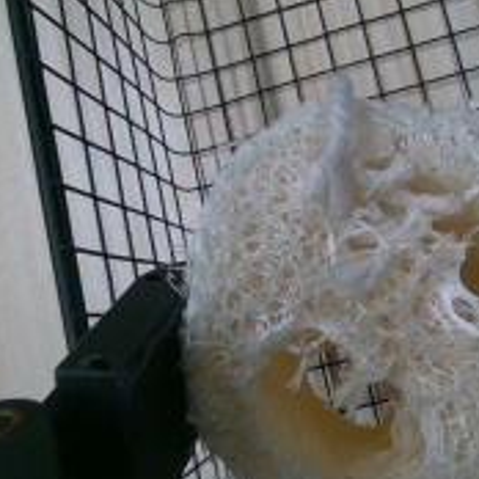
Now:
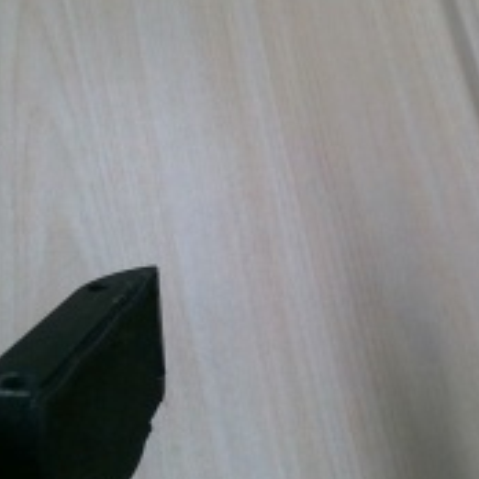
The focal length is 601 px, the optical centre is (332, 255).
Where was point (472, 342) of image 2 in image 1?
out of view
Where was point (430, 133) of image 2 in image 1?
hidden
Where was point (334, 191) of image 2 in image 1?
hidden
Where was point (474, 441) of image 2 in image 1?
out of view
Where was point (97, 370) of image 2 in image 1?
on the gripper
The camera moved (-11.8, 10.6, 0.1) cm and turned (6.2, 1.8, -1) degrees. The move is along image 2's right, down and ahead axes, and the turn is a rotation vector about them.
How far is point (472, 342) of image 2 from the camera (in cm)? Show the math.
Match in image 1: out of view, so can't triangulate
Depth by eye: about 17.3 cm
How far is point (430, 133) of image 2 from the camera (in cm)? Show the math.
Match in image 1: hidden, so can't triangulate
Depth by eye: about 18.6 cm
